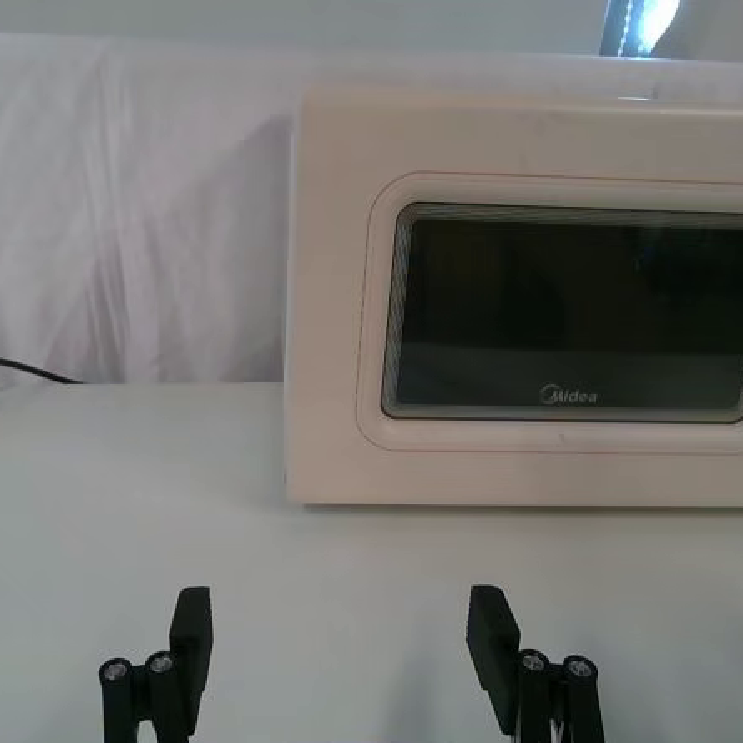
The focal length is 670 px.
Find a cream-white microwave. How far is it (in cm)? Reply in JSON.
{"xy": [558, 301], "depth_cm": 37.6}
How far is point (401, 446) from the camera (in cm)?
40.5
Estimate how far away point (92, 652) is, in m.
0.309
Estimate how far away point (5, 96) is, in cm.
57.8
